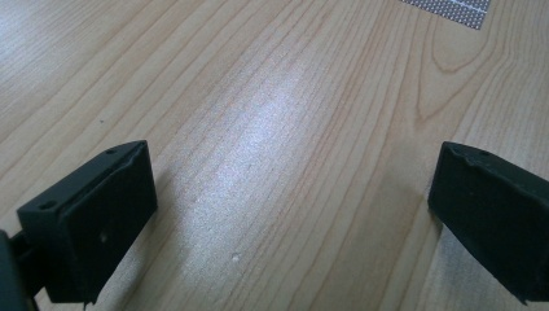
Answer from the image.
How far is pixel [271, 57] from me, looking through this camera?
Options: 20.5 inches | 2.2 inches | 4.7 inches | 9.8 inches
4.7 inches

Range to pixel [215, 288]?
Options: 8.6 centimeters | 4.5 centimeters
8.6 centimeters

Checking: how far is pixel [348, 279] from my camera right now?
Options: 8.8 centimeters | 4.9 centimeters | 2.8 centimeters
8.8 centimeters

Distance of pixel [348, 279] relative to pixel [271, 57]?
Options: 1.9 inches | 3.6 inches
3.6 inches

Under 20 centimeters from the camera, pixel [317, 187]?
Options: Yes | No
Yes

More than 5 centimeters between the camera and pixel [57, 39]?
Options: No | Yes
Yes

